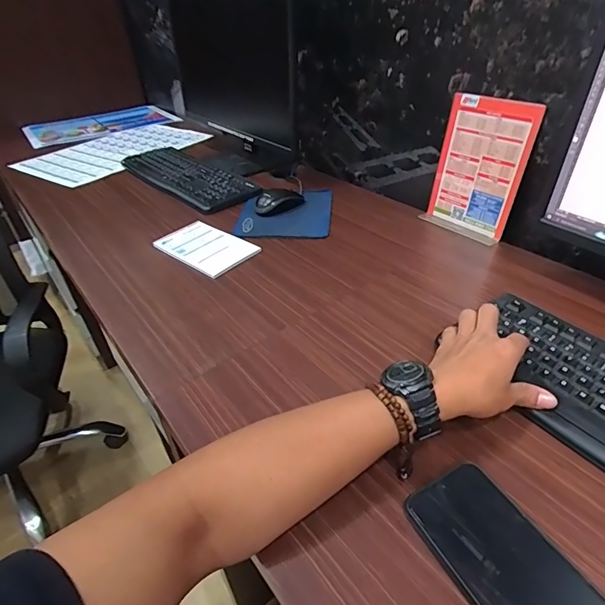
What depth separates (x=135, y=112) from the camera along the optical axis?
1460 mm

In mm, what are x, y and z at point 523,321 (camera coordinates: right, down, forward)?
(272, 24, 500)

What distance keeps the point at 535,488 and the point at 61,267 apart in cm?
121.7

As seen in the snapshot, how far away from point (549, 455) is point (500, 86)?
1.765 ft

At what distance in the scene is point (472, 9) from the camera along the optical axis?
610 mm

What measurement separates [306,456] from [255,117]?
1.268 metres

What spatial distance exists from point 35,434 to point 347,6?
1.077 m

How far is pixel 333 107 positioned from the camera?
91.2 cm

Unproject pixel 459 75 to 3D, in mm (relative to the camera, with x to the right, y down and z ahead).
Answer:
(256, -372, 663)

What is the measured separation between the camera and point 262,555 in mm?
322

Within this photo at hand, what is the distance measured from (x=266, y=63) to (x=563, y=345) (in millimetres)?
1162

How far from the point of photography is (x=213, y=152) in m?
1.318

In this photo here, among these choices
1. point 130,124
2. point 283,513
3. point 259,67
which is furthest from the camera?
point 130,124

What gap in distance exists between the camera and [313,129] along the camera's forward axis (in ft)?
3.311

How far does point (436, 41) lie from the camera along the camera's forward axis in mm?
669

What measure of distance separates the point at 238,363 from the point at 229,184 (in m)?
0.518

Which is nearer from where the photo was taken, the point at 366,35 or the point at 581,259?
the point at 581,259

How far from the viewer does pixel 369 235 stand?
72.5 cm

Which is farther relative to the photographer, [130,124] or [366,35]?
[130,124]

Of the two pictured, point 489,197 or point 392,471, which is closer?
point 392,471

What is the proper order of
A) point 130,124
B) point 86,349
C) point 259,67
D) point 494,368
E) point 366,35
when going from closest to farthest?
point 494,368, point 366,35, point 259,67, point 130,124, point 86,349

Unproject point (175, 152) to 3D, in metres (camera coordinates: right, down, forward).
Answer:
(-0.378, -0.447, 1.212)

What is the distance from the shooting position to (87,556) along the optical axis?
0.808 feet
